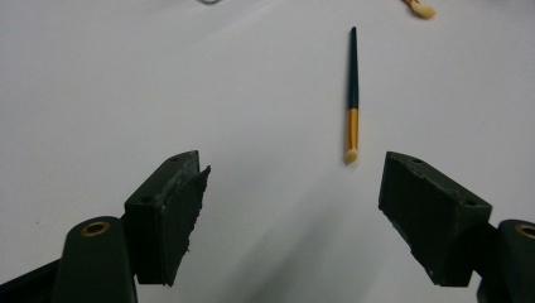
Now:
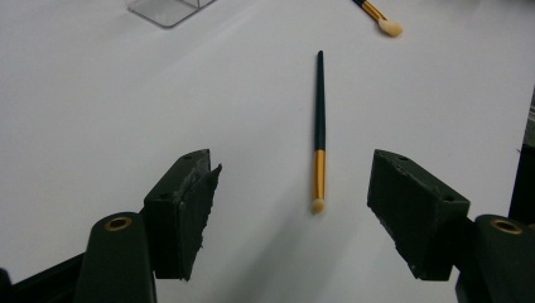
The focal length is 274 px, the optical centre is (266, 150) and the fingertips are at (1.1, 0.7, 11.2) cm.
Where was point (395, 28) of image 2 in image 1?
[428, 10]
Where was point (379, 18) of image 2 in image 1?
[412, 1]
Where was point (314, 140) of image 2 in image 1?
[348, 100]
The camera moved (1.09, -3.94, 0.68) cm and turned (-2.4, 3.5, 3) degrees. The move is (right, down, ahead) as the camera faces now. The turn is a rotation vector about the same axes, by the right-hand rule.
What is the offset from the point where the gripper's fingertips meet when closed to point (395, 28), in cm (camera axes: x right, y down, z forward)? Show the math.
Same point in image 1: (428, 10)
Lens distortion: small
With the camera's turn undone = (428, 10) rotated by (2.4, -3.5, -3) degrees = (402, -8)
Shift in y = -8 − 28 = -36 px
Pixels from centre = -8 − 150 = -158 px
Depth = (focal length × move down − pixels from centre × move ahead) / shift = (274 × (-3.94) − (-158) × 0.68) / (-36) = (-1079.56 − (-107.44)) / (-36) = -972.12 / (-36) = 27.0 cm
Right of the camera ≈ 12.9 cm
Down from the camera ≈ -12.2 cm
From the fingertips = (right, down, depth) − fingertips = (12.9, -12.2, 27.0) − (1.1, 0.7, 11.2) = (11.8, -12.9, 15.8) cm
Between the fingers? no
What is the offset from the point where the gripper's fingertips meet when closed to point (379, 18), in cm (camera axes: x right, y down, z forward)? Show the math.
Same point in image 1: (412, 1)
Lens distortion: small
With the camera's turn undone = (412, 1) rotated by (2.4, -3.5, -3) degrees = (386, -17)
Shift in y = -17 − 18 = -35 px
Pixels from centre = -17 − 150 = -167 px
Depth = (focal length × move down − pixels from centre × move ahead) / shift = (274 × (-3.94) − (-167) × 0.68) / (-35) = (-1079.56 − (-113.56)) / (-35) = -966 / (-35) = 27.6 cm
Right of the camera ≈ 11.5 cm
Down from the camera ≈ -13.5 cm
From the fingertips = (right, down, depth) − fingertips = (11.5, -13.5, 27.6) − (1.1, 0.7, 11.2) = (10.4, -14.2, 16.4) cm
Between the fingers? no
